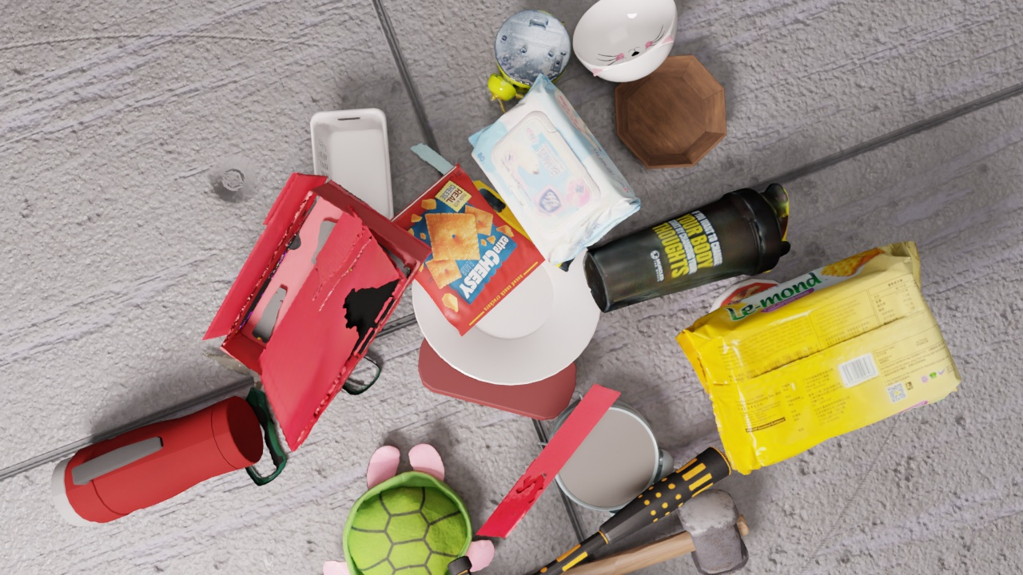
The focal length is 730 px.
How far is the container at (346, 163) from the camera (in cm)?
80.5
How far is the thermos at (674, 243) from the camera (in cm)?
79.0
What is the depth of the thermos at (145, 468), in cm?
77.3
